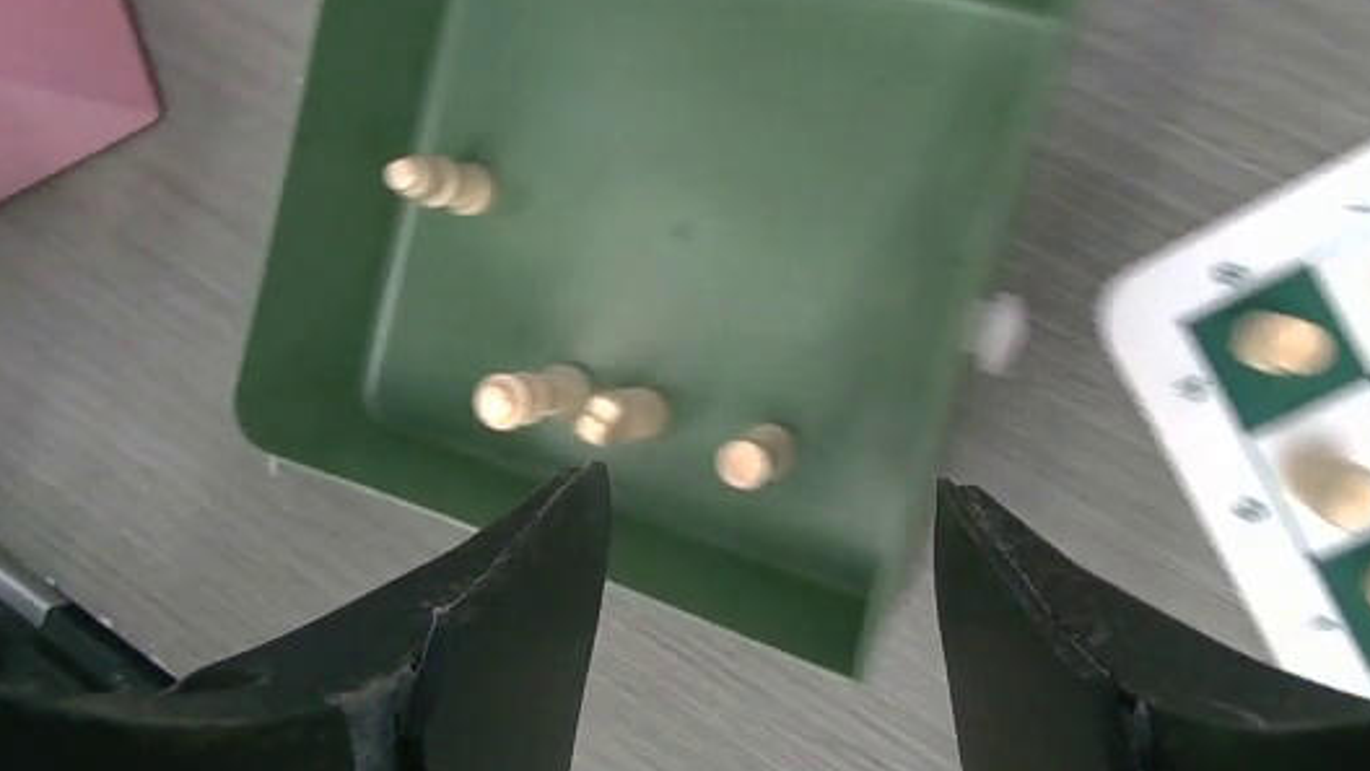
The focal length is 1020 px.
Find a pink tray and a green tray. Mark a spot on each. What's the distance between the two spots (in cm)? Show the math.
Pink tray: at (50, 84), depth ≈ 31.3 cm
Green tray: at (748, 97), depth ≈ 30.6 cm
Gap across the image ≈ 21.8 cm
Depth gap = 31.3 - 30.6 = 0.7 cm
Straight-line distance = √(gap across the image² + depth gap²) = √(21.8² + 0.7²) = 21.8 cm
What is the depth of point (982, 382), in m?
0.296
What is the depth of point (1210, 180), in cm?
27.8
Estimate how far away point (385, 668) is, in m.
0.077
